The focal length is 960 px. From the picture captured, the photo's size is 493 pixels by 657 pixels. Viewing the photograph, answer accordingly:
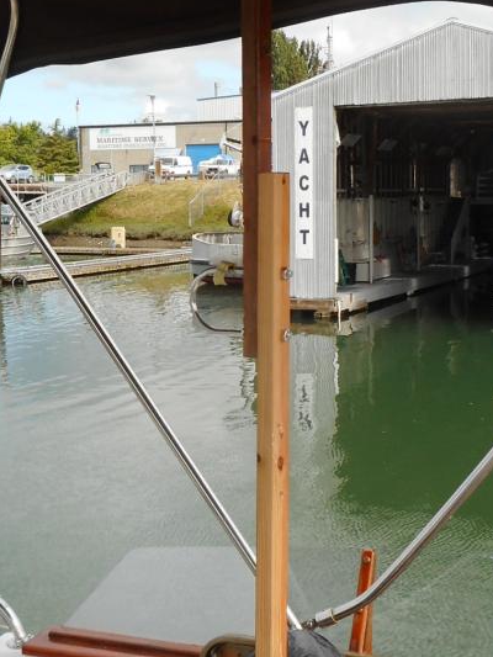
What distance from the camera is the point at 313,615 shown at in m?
1.94

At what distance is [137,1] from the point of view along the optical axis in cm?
223

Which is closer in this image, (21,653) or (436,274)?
(21,653)

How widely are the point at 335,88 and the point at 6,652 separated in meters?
14.8

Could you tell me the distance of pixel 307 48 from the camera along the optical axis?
47488 millimetres

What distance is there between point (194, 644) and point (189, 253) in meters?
26.1

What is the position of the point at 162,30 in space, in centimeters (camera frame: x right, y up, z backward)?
(-21, 74, -236)

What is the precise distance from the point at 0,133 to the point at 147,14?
5257cm

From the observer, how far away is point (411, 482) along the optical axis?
342 inches

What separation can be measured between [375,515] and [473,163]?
65.3 feet

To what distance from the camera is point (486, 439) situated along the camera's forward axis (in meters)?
10.0

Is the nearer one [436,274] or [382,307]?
[382,307]

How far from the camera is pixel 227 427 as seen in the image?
10.4 metres

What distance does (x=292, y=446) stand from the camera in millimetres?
10018

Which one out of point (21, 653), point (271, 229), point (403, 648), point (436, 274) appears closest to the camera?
point (271, 229)

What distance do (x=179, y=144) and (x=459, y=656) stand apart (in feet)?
159

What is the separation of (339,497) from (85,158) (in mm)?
43132

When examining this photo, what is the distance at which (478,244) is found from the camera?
87.8 feet

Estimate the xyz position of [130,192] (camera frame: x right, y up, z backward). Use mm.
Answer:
(-4483, 5212, -36484)

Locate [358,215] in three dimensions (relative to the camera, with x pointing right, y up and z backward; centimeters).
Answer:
(216, 222, -1870)

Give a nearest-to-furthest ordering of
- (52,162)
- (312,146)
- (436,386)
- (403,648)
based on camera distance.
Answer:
(403,648) → (436,386) → (312,146) → (52,162)

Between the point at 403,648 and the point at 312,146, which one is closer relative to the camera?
the point at 403,648

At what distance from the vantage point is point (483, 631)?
265 cm
